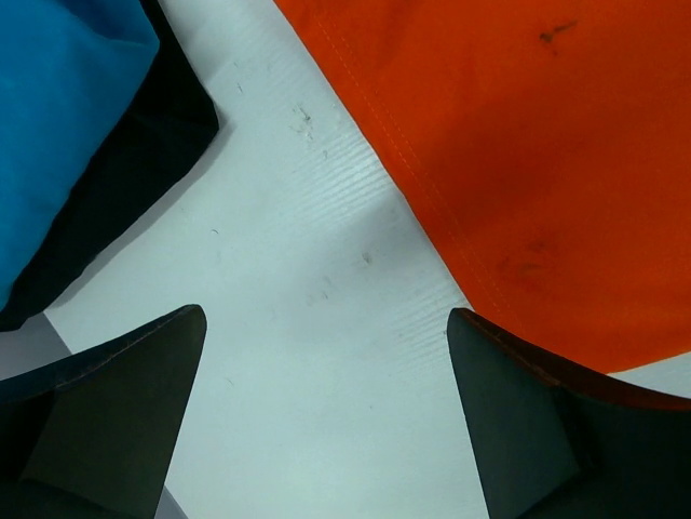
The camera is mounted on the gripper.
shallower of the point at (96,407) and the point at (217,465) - the point at (96,407)
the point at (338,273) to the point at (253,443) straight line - 6.3 inches
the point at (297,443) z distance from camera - 12.1 inches
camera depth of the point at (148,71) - 8.1 inches
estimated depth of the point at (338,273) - 10.1 inches
